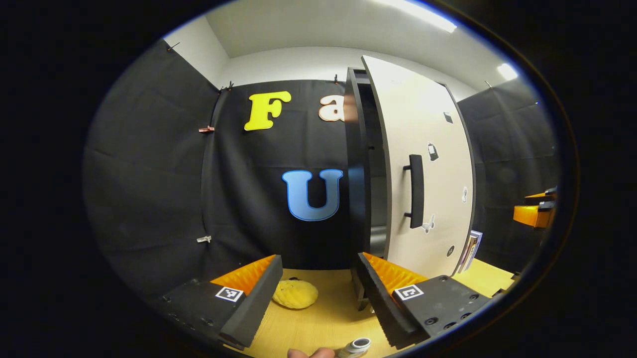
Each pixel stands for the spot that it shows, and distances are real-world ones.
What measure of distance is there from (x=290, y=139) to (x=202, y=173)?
0.58 m

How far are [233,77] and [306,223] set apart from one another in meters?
1.40

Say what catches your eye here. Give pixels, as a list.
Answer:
- bottle (357, 344)
- wooden table (323, 318)
- cabinet door (423, 168)

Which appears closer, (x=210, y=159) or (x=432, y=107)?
(x=432, y=107)

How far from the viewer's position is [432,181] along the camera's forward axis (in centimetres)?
34.6

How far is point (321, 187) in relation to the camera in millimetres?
819

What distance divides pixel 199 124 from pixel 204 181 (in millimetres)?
400

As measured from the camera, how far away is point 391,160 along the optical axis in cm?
34.8

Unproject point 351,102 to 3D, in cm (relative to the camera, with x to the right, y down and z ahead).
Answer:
(10.2, -27.2, 42.8)

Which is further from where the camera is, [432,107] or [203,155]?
[203,155]

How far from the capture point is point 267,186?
0.81m

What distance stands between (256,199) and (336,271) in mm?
638

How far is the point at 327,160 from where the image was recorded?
0.84 m

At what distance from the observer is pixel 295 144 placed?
841mm

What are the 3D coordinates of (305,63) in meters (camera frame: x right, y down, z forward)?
(-0.101, -1.059, 0.940)

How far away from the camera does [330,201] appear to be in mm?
814

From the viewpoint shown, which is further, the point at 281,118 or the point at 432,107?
the point at 281,118

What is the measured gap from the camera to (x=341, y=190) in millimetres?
818
